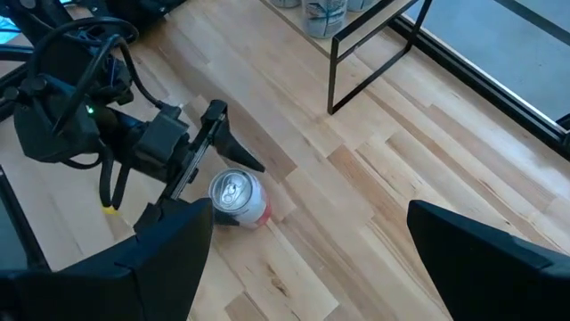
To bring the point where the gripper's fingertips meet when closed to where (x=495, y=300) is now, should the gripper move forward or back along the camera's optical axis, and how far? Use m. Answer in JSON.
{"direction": "back", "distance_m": 0.040}

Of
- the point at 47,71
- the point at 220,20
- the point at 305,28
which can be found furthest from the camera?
the point at 220,20

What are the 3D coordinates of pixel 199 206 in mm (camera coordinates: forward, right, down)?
(96, -31, 15)

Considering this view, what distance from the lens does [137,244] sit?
68 millimetres

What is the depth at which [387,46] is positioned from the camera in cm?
54.3

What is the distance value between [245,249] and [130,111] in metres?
0.342

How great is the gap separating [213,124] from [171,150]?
8.3cm

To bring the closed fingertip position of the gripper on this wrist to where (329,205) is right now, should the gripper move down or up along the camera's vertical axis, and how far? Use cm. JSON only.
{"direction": "down", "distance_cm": 5.1}

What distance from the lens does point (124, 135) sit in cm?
32.1

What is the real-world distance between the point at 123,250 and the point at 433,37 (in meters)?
0.595

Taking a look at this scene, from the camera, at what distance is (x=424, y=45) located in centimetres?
52.5

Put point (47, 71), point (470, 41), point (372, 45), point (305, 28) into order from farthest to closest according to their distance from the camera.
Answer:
point (470, 41)
point (372, 45)
point (305, 28)
point (47, 71)

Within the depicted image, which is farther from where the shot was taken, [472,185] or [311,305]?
[472,185]

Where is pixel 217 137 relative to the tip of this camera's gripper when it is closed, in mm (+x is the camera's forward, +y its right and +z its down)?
(241, -99, -46)

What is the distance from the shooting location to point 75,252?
45.7 centimetres

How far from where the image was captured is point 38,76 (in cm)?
25.7

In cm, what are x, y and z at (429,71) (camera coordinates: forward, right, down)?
(51.7, 25.0, -16.0)

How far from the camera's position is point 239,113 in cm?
52.0

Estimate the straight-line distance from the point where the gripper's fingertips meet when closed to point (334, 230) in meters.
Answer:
0.346

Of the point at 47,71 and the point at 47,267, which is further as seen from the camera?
the point at 47,267

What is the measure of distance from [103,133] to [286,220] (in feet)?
0.888

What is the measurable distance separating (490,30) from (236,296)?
1.869 metres

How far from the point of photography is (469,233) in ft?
0.252

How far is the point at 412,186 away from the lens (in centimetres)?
45.2

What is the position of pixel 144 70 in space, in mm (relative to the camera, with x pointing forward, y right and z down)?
(570, -290, -178)

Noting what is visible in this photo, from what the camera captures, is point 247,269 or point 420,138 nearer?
point 247,269

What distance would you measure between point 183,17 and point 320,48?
38.5cm
